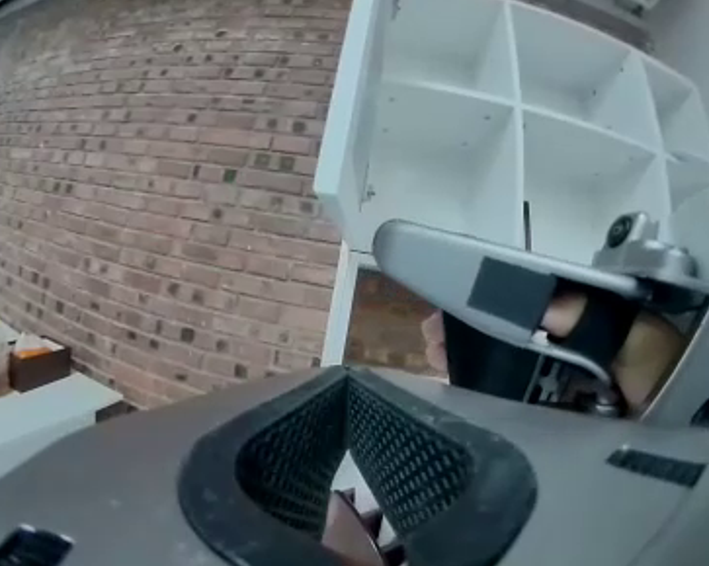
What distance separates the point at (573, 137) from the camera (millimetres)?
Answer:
500 millimetres
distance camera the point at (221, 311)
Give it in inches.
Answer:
29.7 inches
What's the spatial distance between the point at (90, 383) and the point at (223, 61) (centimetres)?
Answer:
112.5 centimetres
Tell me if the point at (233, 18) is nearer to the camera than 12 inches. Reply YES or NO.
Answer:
NO
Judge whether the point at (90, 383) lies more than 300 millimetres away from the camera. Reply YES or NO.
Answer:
YES
